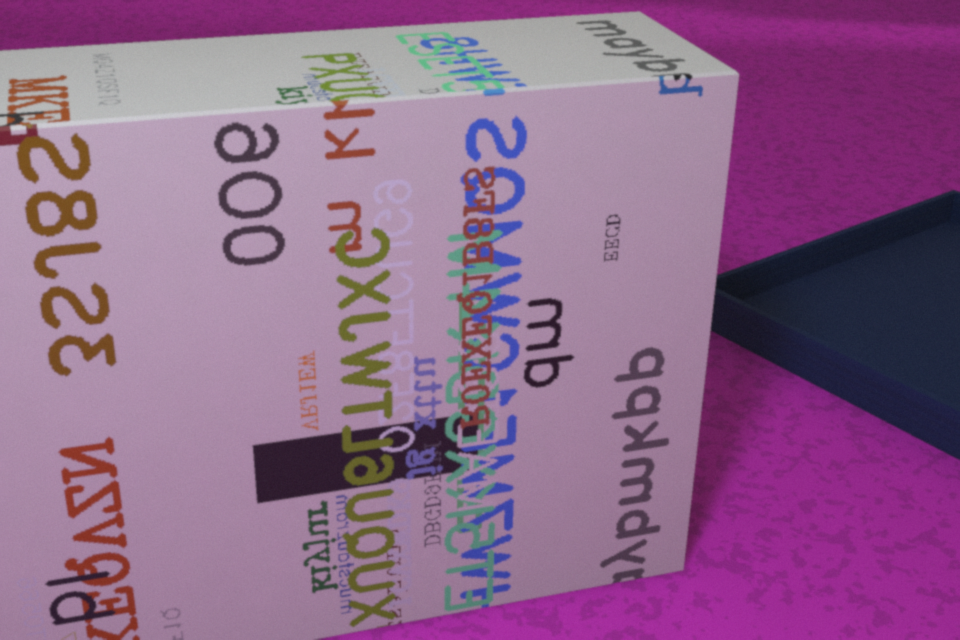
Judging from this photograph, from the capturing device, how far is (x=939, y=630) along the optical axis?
1.211 feet

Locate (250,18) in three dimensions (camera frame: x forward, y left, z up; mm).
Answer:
(955, 169, 222)

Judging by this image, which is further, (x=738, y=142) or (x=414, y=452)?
(x=738, y=142)

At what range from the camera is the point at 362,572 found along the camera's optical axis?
354 mm

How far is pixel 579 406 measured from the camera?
351 mm

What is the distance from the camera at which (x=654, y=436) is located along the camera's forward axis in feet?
1.192

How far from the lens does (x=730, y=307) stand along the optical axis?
516mm

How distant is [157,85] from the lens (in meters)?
0.301

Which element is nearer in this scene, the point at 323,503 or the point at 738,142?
the point at 323,503

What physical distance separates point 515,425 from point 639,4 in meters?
0.729

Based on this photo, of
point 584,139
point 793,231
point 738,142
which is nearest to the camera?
point 584,139

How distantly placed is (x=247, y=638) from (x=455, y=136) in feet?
0.493

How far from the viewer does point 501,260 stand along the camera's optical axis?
1.060 feet

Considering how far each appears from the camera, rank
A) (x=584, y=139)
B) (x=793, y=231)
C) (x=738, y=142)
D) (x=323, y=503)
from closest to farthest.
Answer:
(x=584, y=139), (x=323, y=503), (x=793, y=231), (x=738, y=142)

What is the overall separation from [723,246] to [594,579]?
0.262 m

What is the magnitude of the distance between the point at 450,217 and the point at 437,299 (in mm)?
22

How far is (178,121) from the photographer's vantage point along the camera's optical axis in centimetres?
28.4

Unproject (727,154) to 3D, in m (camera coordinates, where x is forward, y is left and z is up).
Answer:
(0.329, -0.063, 0.042)

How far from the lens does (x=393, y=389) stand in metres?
0.331

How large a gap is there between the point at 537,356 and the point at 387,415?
0.042m

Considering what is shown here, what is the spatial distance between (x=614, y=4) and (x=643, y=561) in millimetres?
706

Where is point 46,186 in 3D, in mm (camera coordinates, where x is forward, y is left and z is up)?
(281, 94, 29)
